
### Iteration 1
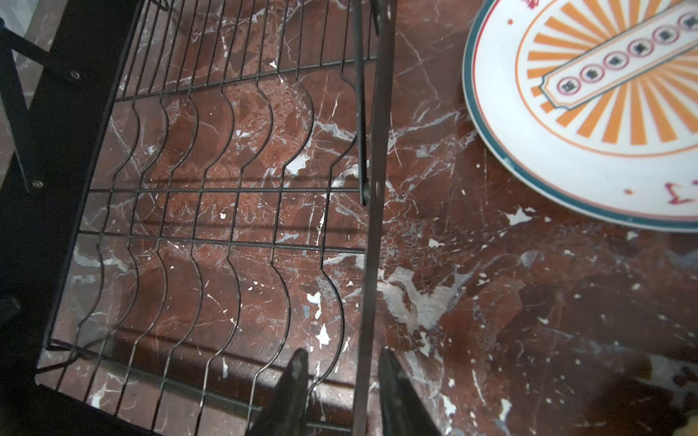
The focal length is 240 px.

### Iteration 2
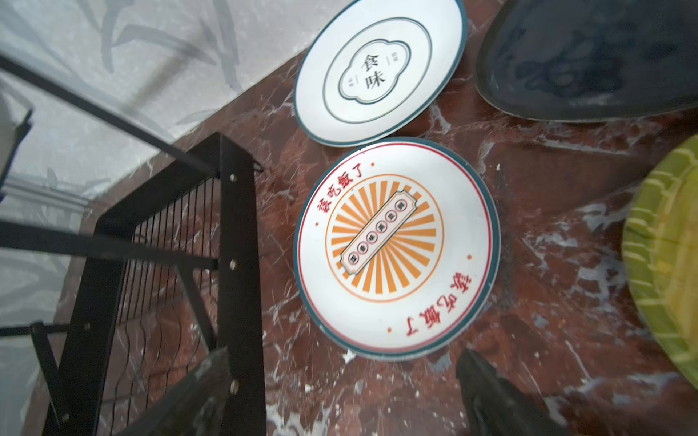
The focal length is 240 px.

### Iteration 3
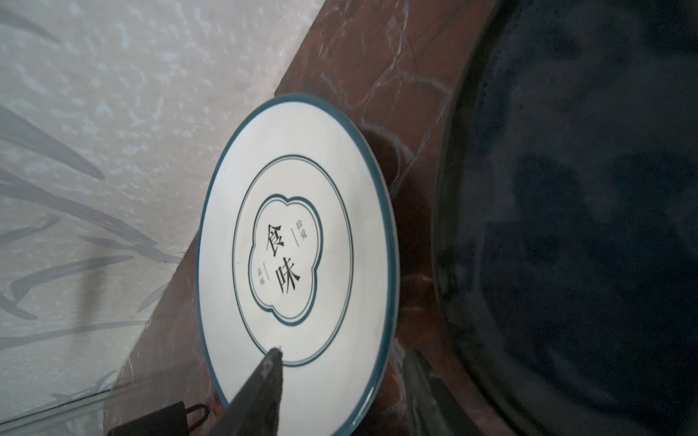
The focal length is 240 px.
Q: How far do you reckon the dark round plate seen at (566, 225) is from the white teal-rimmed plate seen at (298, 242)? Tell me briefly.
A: About 133 mm, straight-line.
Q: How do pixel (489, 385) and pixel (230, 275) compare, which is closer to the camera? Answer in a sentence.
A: Pixel (489, 385) is in front.
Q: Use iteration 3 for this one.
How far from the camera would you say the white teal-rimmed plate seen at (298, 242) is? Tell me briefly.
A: 164 mm from the camera.
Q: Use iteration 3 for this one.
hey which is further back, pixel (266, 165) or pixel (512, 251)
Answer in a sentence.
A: My answer is pixel (266, 165).
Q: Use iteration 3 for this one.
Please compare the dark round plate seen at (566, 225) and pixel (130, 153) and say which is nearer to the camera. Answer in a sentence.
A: Pretty sure it's the dark round plate seen at (566, 225).
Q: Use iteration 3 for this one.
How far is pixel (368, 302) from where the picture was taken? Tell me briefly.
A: About 115 mm from the camera.
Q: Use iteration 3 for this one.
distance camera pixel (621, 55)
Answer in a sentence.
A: It's roughly 68 mm from the lens.
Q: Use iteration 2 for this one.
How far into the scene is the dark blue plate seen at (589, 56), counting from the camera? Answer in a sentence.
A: It's about 184 mm away.
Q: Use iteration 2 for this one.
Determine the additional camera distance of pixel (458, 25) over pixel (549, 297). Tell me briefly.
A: Just about 69 mm.
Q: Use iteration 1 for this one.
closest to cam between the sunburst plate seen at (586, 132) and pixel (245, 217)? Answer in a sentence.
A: The sunburst plate seen at (586, 132) is closer.
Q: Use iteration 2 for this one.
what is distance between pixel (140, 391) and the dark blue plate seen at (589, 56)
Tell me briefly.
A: About 585 mm.
